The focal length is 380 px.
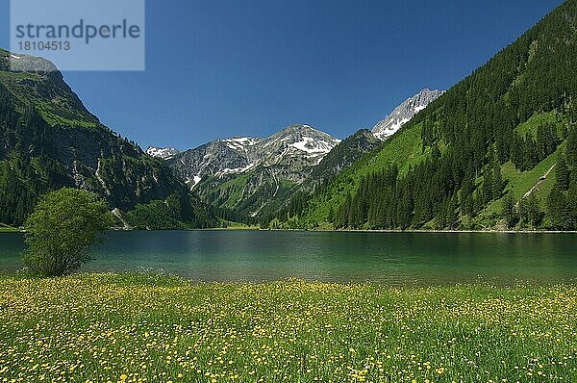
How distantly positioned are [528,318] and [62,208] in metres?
43.7

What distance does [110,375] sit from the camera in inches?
384

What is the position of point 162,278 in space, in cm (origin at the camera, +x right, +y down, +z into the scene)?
(-1371, 943, 4116)

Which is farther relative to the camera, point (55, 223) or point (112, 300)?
point (55, 223)

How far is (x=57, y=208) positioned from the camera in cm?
4172

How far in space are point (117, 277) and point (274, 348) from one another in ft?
113

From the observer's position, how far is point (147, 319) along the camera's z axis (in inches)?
670

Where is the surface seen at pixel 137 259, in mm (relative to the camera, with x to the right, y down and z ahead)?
(-30192, 13514, 75688)

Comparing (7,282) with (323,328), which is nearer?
(323,328)

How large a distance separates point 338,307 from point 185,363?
11218 millimetres

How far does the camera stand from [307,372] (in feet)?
31.8

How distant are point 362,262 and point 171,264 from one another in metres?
32.3

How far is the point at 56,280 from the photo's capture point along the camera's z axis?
33.8 meters

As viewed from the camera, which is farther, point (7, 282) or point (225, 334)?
point (7, 282)

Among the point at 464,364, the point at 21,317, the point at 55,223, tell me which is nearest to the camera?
the point at 464,364

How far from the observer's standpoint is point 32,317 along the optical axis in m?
16.8

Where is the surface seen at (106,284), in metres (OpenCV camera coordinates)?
(-15.58, 7.94, 32.47)

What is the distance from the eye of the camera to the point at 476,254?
71.7 metres

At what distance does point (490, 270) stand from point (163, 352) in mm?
48140

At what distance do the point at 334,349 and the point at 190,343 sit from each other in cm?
475

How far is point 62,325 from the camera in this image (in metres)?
15.3

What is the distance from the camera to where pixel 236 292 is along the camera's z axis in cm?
2611

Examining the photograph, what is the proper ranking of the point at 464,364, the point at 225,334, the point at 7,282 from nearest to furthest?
the point at 464,364 < the point at 225,334 < the point at 7,282
